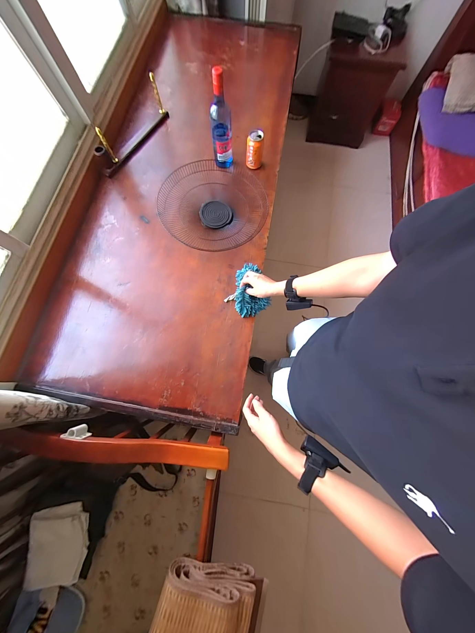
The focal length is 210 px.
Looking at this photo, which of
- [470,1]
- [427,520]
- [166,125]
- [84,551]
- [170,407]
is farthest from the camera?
[470,1]

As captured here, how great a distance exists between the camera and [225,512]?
1.241m

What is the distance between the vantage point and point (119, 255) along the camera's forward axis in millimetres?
789

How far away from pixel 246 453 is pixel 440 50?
3.174m

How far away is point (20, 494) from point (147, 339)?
28.94 inches

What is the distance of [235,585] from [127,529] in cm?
62.4

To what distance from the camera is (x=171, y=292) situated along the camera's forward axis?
0.748 metres

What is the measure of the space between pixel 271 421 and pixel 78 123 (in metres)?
1.256

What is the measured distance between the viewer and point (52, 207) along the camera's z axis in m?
0.725

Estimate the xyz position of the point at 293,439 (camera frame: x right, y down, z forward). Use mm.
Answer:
(333, 726, 1228)

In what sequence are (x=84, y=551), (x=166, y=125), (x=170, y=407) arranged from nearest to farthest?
(x=170, y=407)
(x=84, y=551)
(x=166, y=125)

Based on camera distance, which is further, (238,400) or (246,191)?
(246,191)

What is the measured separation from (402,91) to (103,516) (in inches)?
131.05

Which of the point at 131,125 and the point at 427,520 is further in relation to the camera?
the point at 131,125

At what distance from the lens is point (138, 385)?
0.674 meters

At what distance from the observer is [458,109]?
145.7 cm

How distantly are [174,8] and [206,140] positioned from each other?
1104 mm

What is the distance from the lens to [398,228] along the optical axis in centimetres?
30.5

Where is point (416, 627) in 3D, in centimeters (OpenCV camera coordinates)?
(17.1, 29.7, 19.9)

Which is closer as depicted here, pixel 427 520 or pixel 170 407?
pixel 427 520

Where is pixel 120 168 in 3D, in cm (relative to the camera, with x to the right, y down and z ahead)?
(-54.1, -68.6, 96.1)

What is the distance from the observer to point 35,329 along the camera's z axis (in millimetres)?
746

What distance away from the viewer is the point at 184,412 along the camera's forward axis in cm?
65.1
